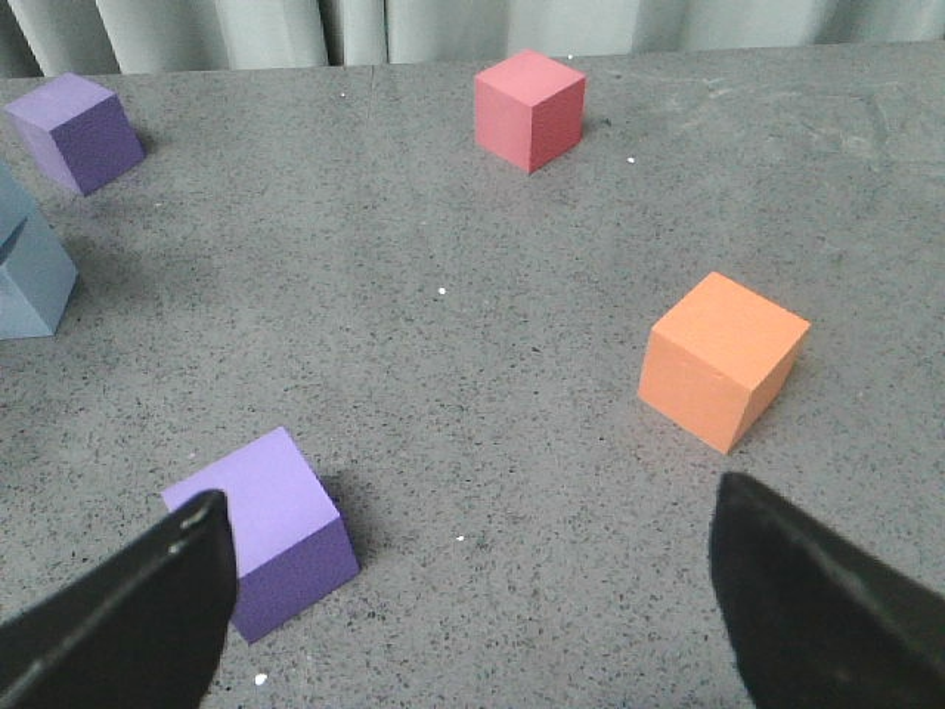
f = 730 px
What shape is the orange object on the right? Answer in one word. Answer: Cube
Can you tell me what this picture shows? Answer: It shows purple, red, orange and blue-gray cubes spread over a speckled gray surface, with two blurry dark gripper fingers at the bottom corners.
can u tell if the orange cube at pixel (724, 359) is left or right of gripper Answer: right
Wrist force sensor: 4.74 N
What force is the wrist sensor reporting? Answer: The wrist sensor is reporting a force of 4.74 N.
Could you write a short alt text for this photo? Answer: Colorful cubes scattered on a speckled gray surface, with dark gripper fingers in the foreground.
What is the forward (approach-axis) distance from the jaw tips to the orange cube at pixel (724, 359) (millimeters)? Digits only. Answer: 244
